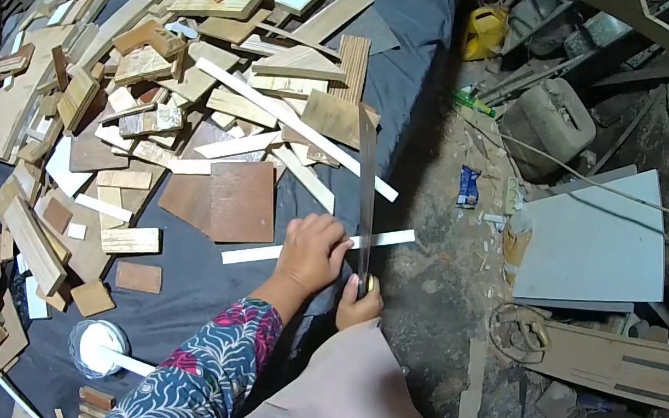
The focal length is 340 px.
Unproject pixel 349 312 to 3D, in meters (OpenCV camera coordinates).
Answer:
(0.024, 0.152, 0.478)

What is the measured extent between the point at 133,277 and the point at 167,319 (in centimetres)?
8.6

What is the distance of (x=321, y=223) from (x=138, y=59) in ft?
1.32

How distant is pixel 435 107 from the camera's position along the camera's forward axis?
51.88 inches

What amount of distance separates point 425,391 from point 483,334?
31.5 cm

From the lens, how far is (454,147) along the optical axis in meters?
1.32

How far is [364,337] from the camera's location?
0.47 m

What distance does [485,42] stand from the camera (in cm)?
129.8

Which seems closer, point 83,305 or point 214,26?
point 83,305

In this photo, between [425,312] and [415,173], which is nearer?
[425,312]

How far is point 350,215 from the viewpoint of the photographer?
479 millimetres

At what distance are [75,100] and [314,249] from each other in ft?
1.50

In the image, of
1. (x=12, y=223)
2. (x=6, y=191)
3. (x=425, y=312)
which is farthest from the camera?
(x=425, y=312)

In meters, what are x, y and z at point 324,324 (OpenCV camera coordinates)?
(-0.012, 0.173, 0.485)

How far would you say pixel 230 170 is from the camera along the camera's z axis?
0.45 metres

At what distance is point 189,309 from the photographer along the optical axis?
16.64 inches

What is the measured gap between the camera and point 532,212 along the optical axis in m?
1.16

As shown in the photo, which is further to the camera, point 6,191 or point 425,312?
point 425,312

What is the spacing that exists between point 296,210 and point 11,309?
598 millimetres

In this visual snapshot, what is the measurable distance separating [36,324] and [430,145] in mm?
1386

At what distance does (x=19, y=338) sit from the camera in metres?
0.38

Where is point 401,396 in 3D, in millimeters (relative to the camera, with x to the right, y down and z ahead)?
(90, 231, 369)

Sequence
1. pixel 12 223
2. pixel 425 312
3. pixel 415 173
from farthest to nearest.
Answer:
pixel 415 173, pixel 425 312, pixel 12 223
